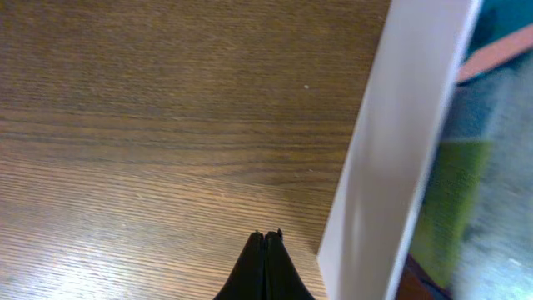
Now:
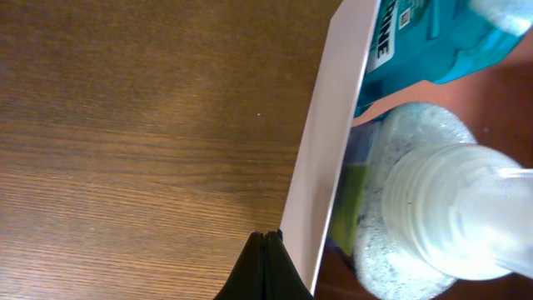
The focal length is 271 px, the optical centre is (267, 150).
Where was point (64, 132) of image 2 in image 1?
[89, 119]
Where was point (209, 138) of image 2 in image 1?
[246, 120]
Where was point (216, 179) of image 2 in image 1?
[256, 169]
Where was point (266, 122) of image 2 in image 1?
[315, 95]
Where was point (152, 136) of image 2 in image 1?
[181, 119]
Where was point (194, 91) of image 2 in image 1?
[226, 63]
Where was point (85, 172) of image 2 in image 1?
[113, 164]
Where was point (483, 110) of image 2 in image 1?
out of view
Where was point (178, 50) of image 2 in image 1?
[206, 14]
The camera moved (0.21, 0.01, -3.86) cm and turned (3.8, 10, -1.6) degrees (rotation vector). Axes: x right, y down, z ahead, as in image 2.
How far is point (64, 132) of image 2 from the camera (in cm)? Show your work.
In image 1: (89, 119)
Lens distortion: small
Corrected for the turn = (89, 119) rotated by (-3.8, -10, 1.6) degrees = (14, 128)
Disparity in x = 14 − 64 = -50 px
Pixels from centre = 14 − 267 = -253 px
Depth = (focal length × move right − pixels from centre × move ahead) / disparity = (271 × 0.21 − (-253) × (-3.86)) / (-50) = (56.91 − 976.58) / (-50) = -919.67 / (-50) = 18.4 cm
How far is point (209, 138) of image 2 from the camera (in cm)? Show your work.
In image 1: (246, 120)
Lens distortion: small
Corrected for the turn = (246, 120) rotated by (-3.8, -10, 1.6) degrees = (198, 136)
Disparity in x = 198 − 209 = -11 px
Pixels from centre = 198 − 267 = -69 px
Depth = (focal length × move right − pixels from centre × move ahead) / disparity = (271 × 0.21 − (-69) × (-3.86)) / (-11) = (56.91 − 266.34) / (-11) = -209.43 / (-11) = 19.0 cm
